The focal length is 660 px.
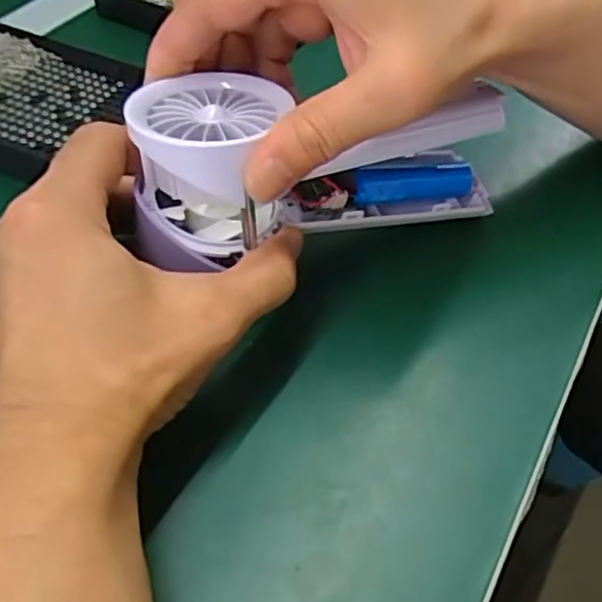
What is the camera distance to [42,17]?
503mm

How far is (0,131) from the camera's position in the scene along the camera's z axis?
0.38 m

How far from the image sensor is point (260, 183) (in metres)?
0.23

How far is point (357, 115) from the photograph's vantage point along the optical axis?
22.6cm

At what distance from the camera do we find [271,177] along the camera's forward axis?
0.23 meters

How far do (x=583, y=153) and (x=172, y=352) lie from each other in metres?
0.29

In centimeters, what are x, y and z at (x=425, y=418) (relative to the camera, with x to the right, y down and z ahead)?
(5.3, 4.9, 27.3)

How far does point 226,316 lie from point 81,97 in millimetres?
223

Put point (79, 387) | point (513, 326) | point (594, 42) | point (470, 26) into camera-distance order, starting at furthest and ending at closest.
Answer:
point (513, 326)
point (594, 42)
point (470, 26)
point (79, 387)

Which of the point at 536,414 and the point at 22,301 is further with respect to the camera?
the point at 536,414

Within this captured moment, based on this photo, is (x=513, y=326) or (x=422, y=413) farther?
(x=513, y=326)

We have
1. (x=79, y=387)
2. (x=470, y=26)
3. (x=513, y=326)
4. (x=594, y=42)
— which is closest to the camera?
(x=79, y=387)

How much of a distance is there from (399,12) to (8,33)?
11.63 inches

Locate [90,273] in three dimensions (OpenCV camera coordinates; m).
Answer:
(-0.067, -0.009, 0.222)

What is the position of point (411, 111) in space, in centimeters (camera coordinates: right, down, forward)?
(4.0, -6.7, 22.9)

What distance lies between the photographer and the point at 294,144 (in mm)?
233

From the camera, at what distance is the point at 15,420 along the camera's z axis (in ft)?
0.68

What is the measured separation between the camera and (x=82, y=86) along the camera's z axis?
0.40 m

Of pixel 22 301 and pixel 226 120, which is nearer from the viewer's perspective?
pixel 22 301

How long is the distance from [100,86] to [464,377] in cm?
26.9

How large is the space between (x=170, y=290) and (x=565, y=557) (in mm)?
303

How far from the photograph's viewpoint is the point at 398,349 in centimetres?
29.8

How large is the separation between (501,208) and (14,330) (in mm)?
264
